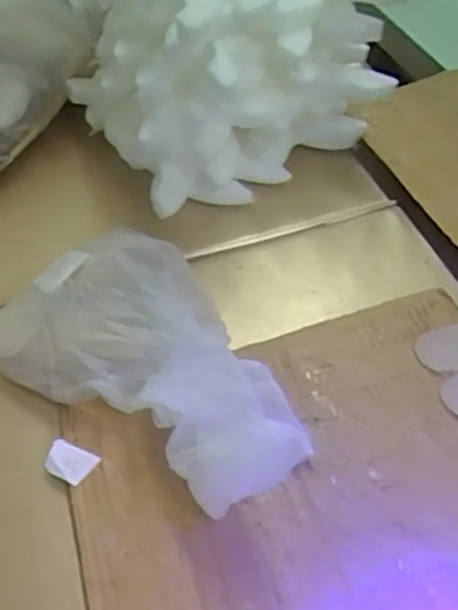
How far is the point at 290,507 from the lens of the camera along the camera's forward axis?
39.1 centimetres

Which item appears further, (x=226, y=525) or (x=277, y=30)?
(x=277, y=30)

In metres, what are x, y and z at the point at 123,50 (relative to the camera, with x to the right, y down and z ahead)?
(-0.084, -0.203, 0.502)

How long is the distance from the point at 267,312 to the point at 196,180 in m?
0.127

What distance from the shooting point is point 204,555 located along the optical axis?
0.371 meters

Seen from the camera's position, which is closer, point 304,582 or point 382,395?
point 304,582

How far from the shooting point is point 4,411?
42.5 cm

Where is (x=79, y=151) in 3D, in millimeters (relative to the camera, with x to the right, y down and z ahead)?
(-134, -138, 571)

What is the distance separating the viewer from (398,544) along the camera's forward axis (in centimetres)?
37.9

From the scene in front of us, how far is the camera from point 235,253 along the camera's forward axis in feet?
1.713

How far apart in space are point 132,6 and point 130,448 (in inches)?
12.59

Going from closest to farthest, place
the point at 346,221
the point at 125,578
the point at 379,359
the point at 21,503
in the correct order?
the point at 125,578 → the point at 21,503 → the point at 379,359 → the point at 346,221

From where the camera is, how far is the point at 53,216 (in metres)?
0.554

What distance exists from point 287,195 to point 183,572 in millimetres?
318

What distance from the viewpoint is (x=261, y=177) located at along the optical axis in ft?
1.830

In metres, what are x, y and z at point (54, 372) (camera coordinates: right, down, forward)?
(-0.113, 0.044, 0.422)

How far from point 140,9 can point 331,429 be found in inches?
13.01

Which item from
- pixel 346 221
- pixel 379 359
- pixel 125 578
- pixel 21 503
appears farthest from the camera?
pixel 346 221

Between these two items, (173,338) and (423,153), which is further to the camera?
(423,153)

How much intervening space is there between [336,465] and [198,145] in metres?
0.250

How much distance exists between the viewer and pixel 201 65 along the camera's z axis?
469mm

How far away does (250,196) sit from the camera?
1.811 ft

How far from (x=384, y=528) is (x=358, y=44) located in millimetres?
371
